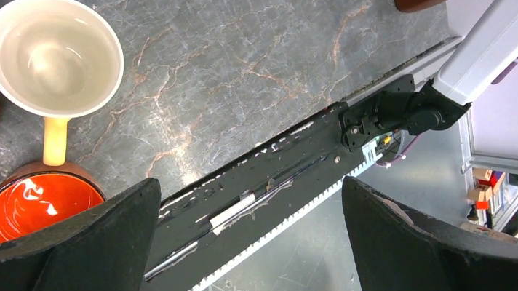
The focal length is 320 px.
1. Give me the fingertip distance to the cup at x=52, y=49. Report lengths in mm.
249
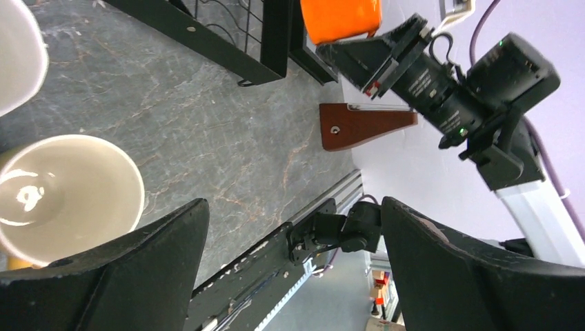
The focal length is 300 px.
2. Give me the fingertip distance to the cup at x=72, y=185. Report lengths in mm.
207
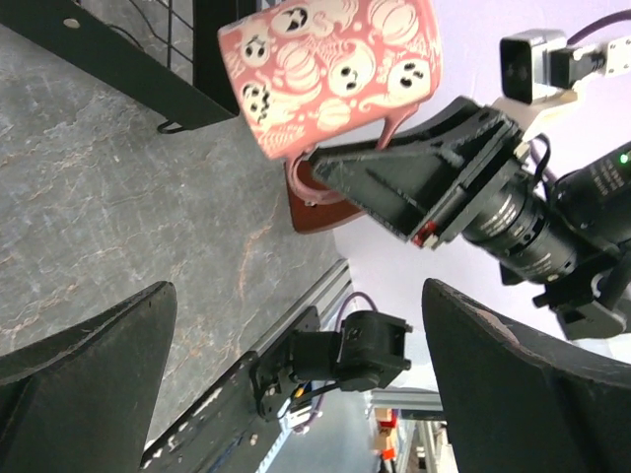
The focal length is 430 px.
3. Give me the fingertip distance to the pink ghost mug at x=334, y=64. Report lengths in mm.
145
